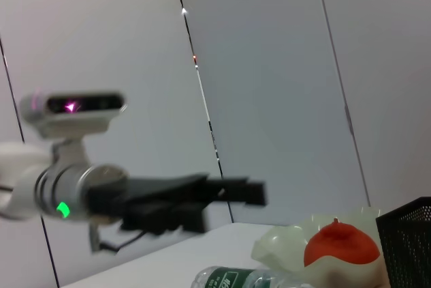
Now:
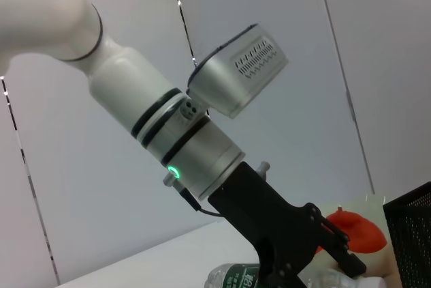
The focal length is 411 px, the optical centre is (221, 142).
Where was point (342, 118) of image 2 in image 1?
[340, 131]
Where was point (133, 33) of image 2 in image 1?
[137, 42]
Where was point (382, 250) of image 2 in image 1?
[374, 262]
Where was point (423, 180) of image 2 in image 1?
[418, 195]
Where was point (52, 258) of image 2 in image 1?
[50, 260]
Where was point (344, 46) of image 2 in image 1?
[344, 62]
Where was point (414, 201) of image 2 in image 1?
[406, 215]
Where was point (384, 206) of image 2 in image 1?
[377, 219]
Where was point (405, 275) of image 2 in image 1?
[395, 286]
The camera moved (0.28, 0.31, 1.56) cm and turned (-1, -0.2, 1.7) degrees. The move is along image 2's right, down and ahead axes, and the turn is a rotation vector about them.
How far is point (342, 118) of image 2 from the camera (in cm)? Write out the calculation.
Match in image 1: (340, 131)
Lens distortion: small
With the camera's turn undone = (340, 131) rotated by (1, 0.2, -1.7) degrees = (341, 120)
Shift in y = 120 - 118 = 2 px, too small to triangulate
Estimated depth ≈ 66.3 cm
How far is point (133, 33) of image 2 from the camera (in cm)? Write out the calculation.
Match in image 1: (137, 42)
Lens distortion: small
With the camera's turn undone = (137, 42) rotated by (1, 0.2, -1.7) degrees = (135, 37)
Shift in y = 37 - 33 = 4 px, too small to triangulate
Estimated depth ≈ 90.1 cm
